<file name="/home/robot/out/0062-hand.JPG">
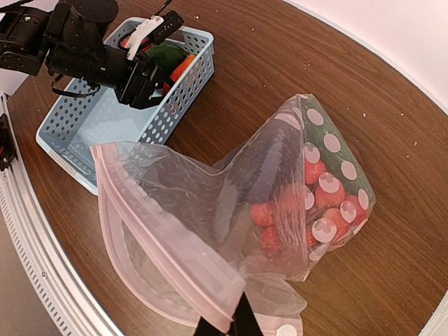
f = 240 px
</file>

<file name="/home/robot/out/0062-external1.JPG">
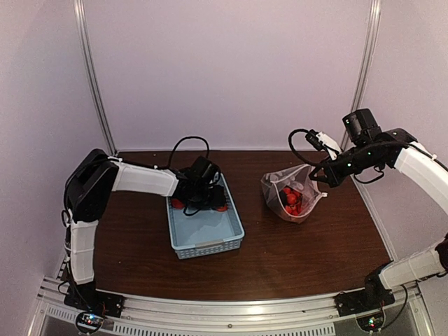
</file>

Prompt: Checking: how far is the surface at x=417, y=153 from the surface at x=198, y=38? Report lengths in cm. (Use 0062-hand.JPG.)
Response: Just about 42.6 cm.

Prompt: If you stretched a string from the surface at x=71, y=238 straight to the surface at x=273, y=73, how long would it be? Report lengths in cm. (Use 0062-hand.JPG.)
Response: About 46.9 cm apart.

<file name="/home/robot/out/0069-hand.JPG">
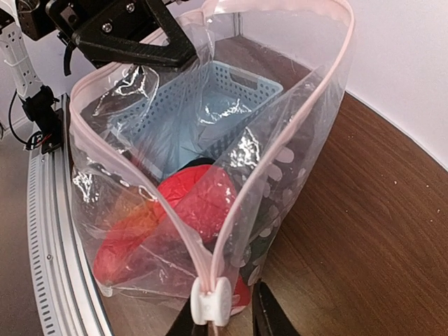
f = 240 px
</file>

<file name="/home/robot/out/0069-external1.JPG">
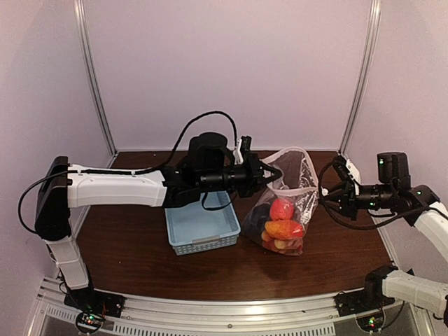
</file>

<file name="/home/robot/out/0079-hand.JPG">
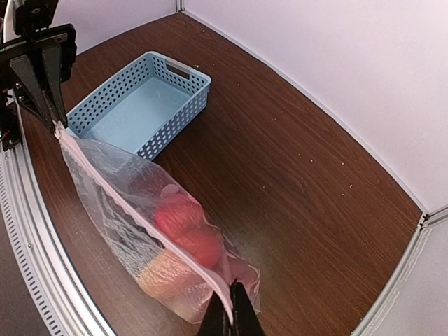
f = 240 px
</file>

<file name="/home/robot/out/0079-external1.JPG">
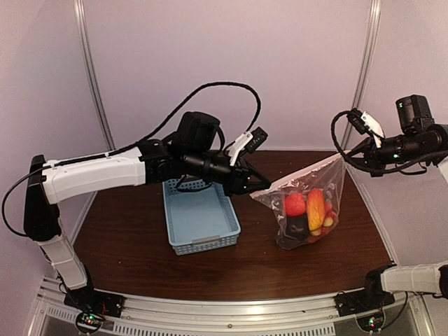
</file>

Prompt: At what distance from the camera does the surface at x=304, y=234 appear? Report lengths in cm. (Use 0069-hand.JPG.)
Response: That's 33.6 cm.

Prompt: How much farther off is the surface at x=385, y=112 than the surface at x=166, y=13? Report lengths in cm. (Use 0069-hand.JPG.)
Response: Roughly 38.6 cm.

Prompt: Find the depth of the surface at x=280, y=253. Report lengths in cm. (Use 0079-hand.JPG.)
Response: Somewhere near 41.9 cm.

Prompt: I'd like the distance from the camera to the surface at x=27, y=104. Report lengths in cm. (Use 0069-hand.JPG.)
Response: Depth: 42.0 cm.

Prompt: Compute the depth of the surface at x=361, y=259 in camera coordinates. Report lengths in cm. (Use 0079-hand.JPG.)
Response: Around 41.9 cm.

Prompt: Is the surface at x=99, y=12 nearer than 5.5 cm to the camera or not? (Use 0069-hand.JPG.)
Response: Nope.

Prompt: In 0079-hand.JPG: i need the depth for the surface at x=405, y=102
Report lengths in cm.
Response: The depth is 42.4 cm.

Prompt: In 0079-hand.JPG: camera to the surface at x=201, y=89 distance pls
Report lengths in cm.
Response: Approximately 48.4 cm.

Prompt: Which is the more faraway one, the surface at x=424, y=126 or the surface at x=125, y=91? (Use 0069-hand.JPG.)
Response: It would be the surface at x=424, y=126.

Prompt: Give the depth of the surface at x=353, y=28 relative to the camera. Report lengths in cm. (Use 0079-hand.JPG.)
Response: That's 42.4 cm.

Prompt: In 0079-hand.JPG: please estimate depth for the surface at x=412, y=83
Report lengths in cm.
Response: About 38.8 cm.

